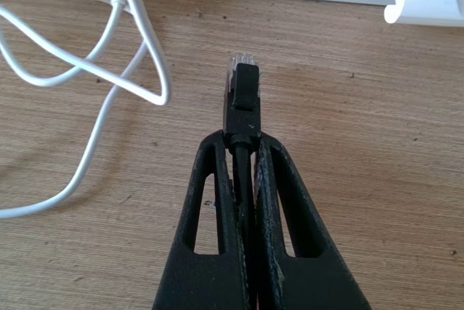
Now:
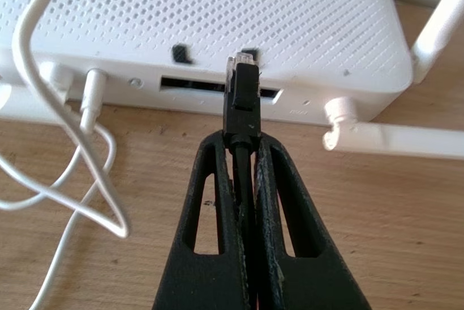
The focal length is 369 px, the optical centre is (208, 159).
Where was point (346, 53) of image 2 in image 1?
out of view
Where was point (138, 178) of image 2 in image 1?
[177, 62]
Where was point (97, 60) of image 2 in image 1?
out of view
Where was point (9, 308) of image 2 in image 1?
[50, 185]
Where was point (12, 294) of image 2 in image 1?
[53, 173]
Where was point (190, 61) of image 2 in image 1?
out of view
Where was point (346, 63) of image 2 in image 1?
out of view
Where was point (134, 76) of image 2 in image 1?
out of view
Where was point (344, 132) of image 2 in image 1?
out of view
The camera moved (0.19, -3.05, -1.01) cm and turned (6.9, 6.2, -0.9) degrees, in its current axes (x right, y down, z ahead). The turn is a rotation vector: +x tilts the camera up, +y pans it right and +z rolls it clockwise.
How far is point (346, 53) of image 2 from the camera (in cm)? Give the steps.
In image 1: out of view, so can't triangulate
Depth ≈ 17.1 cm
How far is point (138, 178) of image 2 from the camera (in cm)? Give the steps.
In image 1: (177, 62)
Lens distortion: small
Without the rotation = (177, 62) rotated by (-6.9, -6.2, 0.9) degrees = (139, 106)
Shift in y = 106 - 178 = -72 px
Pixels from centre = 106 - 159 = -53 px
Depth = (focal length · move down - pixels from centre · move ahead) / shift = (369 · (-3.05) - (-53) · (-1.01)) / (-72) = (-1125.45 - 53.53) / (-72) = -1178.98 / (-72) = 16.4 cm
